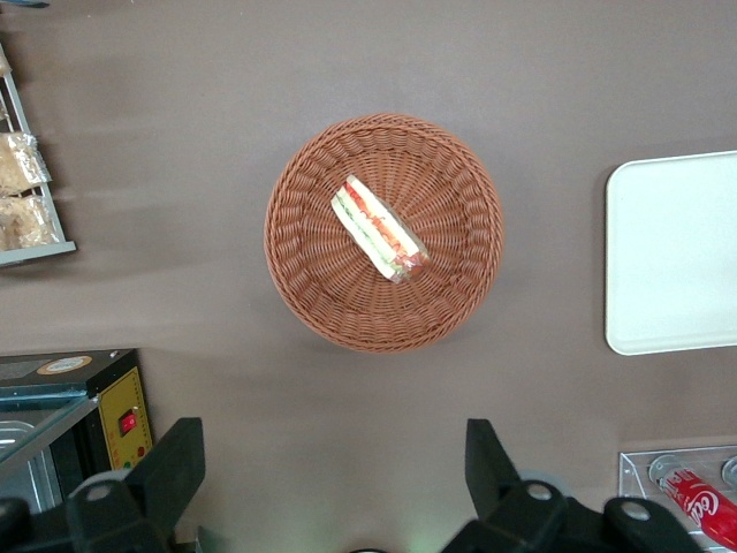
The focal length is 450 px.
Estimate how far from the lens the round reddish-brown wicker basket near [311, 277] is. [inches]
23.5in
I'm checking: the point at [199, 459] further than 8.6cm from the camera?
yes
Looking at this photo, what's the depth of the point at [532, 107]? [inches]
22.3in
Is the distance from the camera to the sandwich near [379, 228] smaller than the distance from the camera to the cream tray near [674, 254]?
yes
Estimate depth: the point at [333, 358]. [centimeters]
63.9cm
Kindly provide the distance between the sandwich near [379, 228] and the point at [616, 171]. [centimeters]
32.8cm
